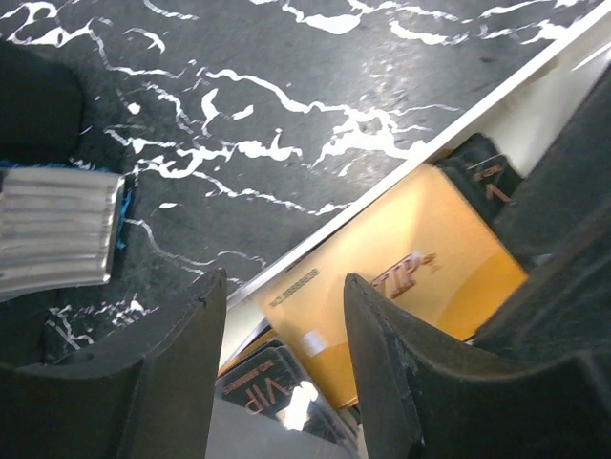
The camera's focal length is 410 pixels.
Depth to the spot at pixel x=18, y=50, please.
It's about 0.204m away.
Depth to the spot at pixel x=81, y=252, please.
It's about 0.226m away.
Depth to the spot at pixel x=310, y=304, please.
It's about 0.160m away.
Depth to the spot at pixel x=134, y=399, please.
It's about 0.059m away.
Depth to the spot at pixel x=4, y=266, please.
It's about 0.187m away.
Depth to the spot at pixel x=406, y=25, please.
It's about 0.200m away.
